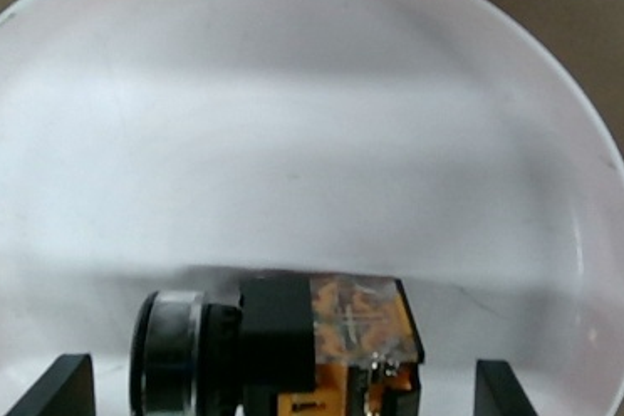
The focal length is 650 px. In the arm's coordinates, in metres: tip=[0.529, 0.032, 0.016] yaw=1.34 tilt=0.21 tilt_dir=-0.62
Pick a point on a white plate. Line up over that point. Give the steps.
White plate: pixel (207, 103)
Going straight down, the gripper lands at: (290, 374)
Error right in the image ≈ -0.022 m
Error up in the image ≈ 0.066 m
Image right, in the arm's axes = (cos(yaw), sin(yaw)) = (cos(1.34), sin(1.34)) = (0.229, 0.973)
Image up, in the arm's axes = (-sin(yaw), cos(yaw)) = (-0.973, 0.229)
Move = error right × image right + error up × image up = -0.022 × (0.229, 0.973) + 0.066 × (-0.973, 0.229) = (-0.069, -0.006) m
Target = tip + move = (0.529, 0.032) + (-0.069, -0.006) = (0.460, 0.026) m
Distance to move = √((-0.069)² + (-0.006)²) = 0.069 m
Lined up before the move (within 0.02 m)? 0.069 ≥ 0.02, so no
